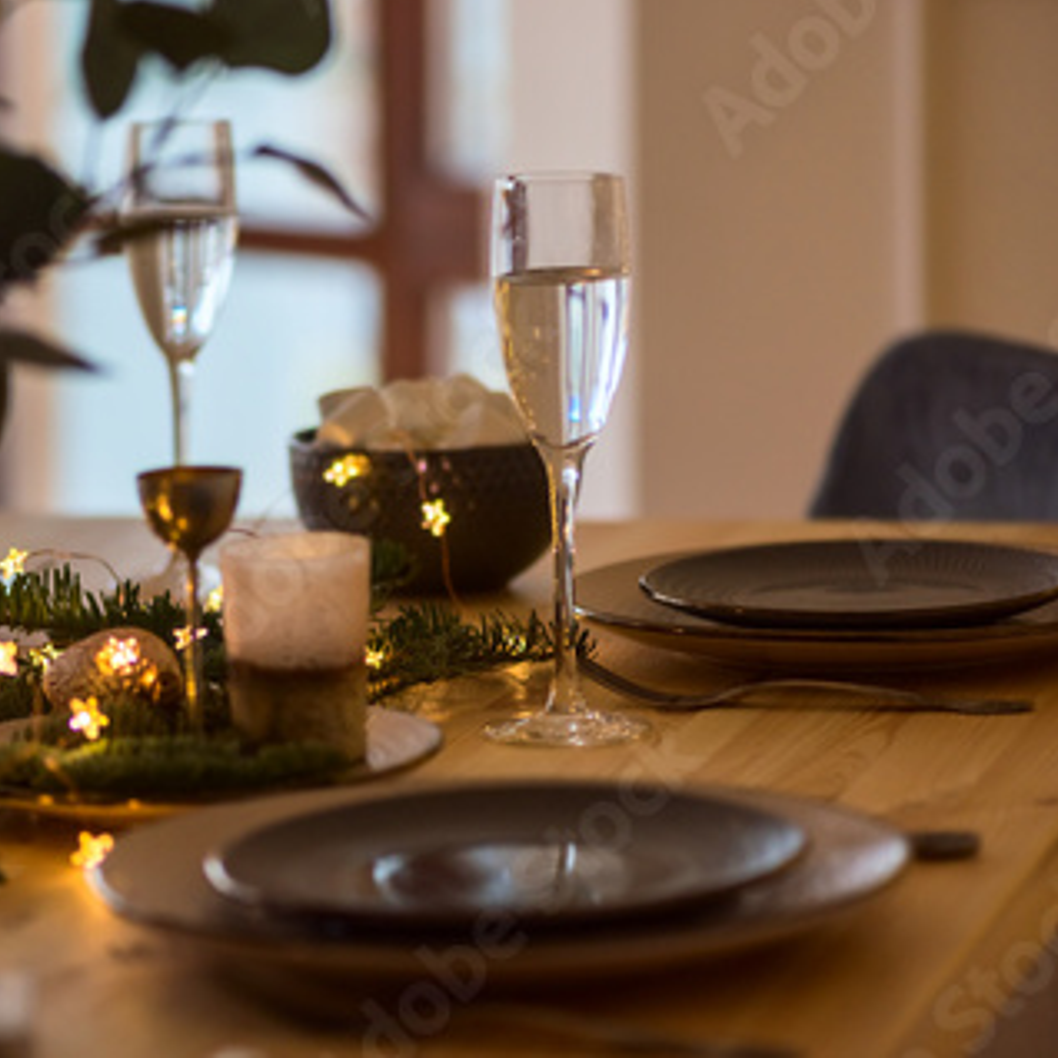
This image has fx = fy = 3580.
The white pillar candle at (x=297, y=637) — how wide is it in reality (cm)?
Around 5.3cm across.

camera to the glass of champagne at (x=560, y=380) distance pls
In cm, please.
Close to 151.3cm.

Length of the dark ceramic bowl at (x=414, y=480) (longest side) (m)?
Estimated 0.133m.

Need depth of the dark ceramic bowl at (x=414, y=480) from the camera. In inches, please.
71.3in or so.

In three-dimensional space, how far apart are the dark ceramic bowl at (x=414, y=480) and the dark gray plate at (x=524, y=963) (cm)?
Somewhere around 70.0cm.

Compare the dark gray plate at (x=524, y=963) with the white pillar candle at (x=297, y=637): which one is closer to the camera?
The dark gray plate is closer.

